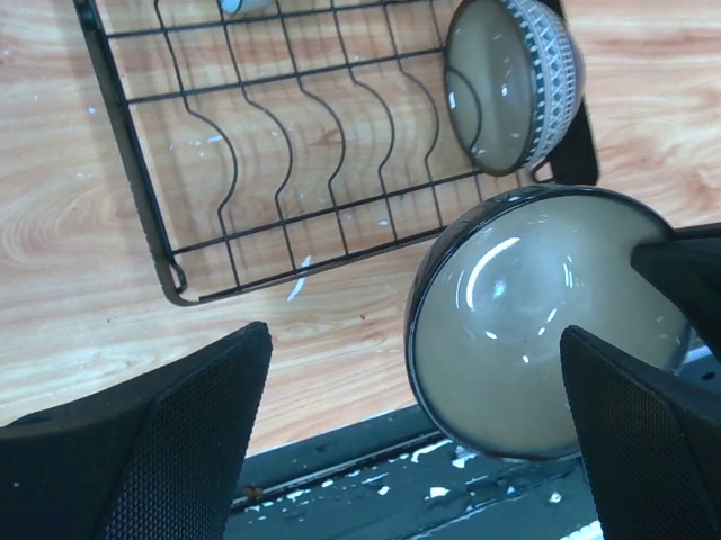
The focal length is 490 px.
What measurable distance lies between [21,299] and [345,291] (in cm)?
19.2

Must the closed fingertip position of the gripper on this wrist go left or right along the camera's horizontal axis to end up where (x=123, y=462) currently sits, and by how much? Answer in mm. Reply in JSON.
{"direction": "left", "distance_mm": 53}

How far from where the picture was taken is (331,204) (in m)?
0.347

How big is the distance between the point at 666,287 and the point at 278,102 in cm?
26.5

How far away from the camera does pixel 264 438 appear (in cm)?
33.7

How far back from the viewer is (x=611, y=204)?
17.6 cm

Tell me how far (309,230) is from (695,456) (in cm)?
29.2

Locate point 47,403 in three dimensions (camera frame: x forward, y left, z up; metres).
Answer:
(0.309, 0.185, -0.080)

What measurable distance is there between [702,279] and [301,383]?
0.836ft

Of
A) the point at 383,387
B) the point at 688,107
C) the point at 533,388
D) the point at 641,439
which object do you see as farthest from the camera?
the point at 688,107

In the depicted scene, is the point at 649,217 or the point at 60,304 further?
the point at 60,304

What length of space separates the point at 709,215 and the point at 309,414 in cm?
41.1

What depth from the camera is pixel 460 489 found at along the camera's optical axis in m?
0.370

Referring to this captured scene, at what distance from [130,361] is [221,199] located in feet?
0.383

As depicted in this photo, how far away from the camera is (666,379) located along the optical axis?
92mm

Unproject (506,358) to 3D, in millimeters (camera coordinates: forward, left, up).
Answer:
(217, -67, -41)

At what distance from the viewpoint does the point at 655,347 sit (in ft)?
0.672

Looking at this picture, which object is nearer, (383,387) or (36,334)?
(36,334)

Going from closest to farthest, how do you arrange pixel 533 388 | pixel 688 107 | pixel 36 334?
pixel 533 388 → pixel 36 334 → pixel 688 107

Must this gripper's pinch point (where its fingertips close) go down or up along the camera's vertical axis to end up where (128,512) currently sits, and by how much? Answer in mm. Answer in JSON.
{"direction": "down", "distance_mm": 19}

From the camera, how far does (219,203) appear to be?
330 millimetres

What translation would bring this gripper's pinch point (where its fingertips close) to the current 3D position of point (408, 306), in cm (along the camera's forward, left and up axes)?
(4.1, -0.3, 0.6)

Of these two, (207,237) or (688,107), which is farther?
(688,107)

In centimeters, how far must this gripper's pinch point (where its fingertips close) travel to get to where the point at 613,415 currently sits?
6.2

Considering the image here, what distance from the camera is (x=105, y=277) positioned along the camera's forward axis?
315 millimetres

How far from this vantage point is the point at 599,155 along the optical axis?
402 millimetres

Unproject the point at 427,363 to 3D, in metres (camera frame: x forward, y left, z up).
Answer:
(0.197, -0.028, -0.038)
